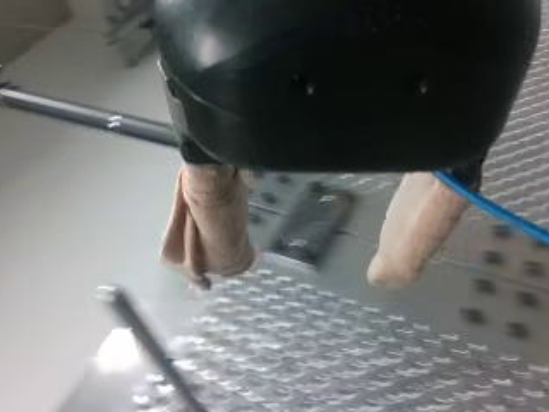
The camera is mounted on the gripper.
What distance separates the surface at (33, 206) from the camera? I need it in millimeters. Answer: ~1697mm
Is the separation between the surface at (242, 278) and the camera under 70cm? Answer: Yes
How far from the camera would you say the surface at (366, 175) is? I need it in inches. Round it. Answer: ~20in
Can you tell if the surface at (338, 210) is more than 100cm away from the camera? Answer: No
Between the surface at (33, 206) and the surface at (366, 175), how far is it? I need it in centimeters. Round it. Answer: ~146cm
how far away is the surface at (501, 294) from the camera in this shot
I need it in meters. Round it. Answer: ~0.39m
